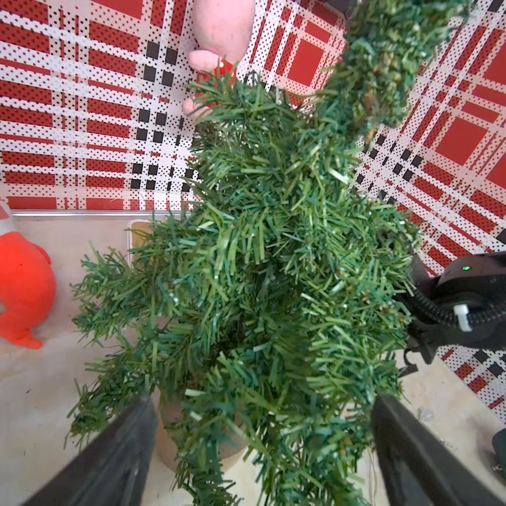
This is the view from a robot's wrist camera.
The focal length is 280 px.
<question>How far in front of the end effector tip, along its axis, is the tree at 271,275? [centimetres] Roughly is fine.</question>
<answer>7 cm.</answer>
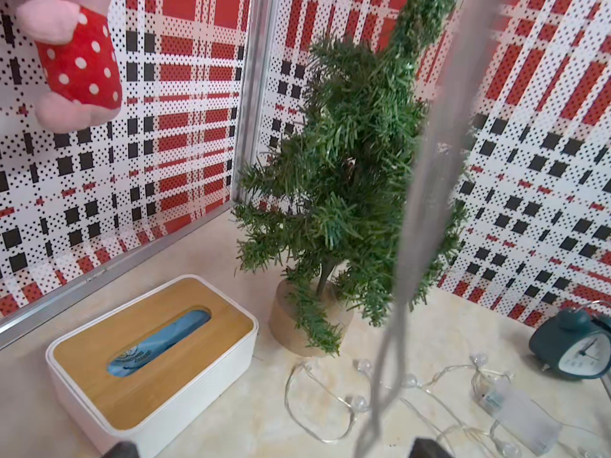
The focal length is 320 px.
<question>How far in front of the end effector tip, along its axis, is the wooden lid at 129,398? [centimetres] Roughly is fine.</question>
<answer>14 cm.</answer>
